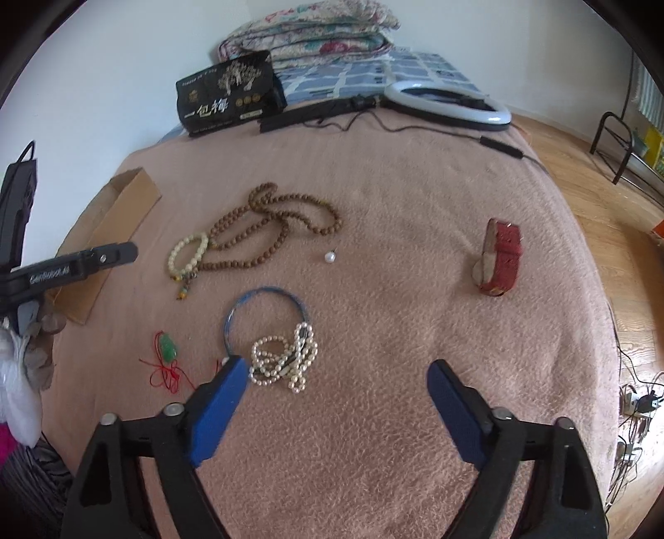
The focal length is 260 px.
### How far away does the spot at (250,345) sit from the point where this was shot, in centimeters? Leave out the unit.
18.4

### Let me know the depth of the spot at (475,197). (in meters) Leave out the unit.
0.227

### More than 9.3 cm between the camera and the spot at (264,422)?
Yep.

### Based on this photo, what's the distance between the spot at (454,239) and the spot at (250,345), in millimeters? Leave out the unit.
191

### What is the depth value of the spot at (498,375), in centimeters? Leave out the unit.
14.4

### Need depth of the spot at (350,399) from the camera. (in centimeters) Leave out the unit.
15.5

